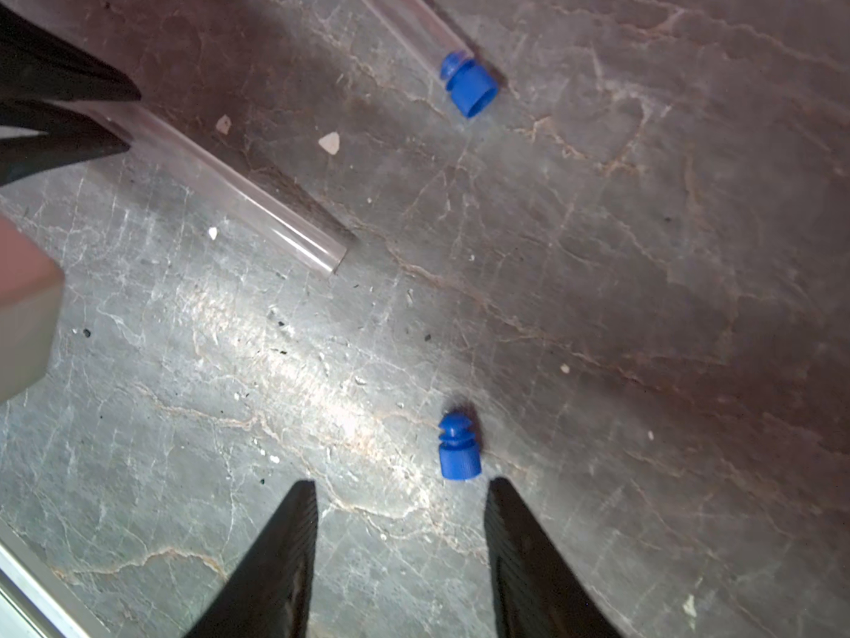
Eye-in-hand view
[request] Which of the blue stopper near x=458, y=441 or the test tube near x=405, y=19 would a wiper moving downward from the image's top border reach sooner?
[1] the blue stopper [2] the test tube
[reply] 2
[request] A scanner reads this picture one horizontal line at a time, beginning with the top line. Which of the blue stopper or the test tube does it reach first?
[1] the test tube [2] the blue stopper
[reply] 1
